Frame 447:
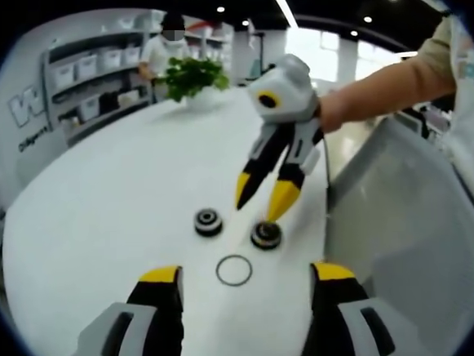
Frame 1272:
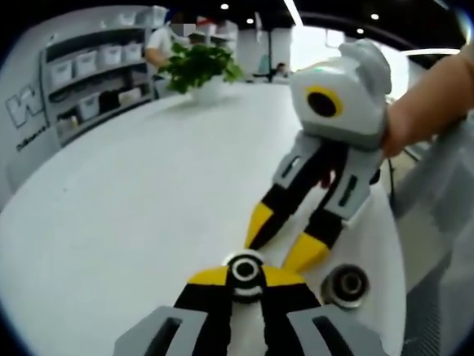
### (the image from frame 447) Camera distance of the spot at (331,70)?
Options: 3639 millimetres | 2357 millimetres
3639 millimetres

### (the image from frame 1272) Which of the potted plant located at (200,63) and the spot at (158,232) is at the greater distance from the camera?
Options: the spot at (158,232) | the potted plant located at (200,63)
the potted plant located at (200,63)

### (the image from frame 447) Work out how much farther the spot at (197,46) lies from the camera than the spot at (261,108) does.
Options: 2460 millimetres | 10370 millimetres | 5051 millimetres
2460 millimetres

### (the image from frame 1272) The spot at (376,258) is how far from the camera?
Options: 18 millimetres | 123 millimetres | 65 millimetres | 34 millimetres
123 millimetres

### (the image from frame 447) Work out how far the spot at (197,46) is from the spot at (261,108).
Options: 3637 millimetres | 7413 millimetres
3637 millimetres

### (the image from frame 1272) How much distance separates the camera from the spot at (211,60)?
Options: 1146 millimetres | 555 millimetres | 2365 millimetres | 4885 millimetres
555 millimetres

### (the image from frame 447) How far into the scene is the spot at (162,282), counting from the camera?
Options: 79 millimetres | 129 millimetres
79 millimetres

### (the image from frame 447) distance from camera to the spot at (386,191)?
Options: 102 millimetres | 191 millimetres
191 millimetres

